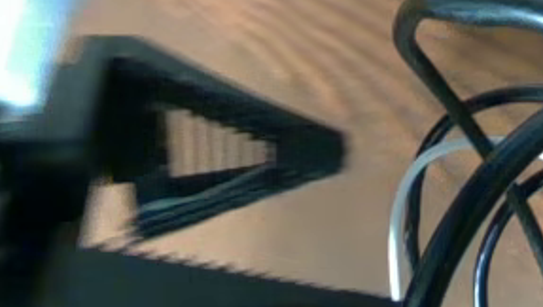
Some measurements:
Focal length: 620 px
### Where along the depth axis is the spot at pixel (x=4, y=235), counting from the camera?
5.6 in

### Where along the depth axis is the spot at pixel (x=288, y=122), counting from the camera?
7.9 in

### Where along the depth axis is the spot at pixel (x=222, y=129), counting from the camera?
7.9 in

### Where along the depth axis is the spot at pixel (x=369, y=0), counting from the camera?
12.3 in

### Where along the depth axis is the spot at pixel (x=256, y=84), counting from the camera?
15.6 in

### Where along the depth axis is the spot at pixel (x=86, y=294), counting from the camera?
4.5 in

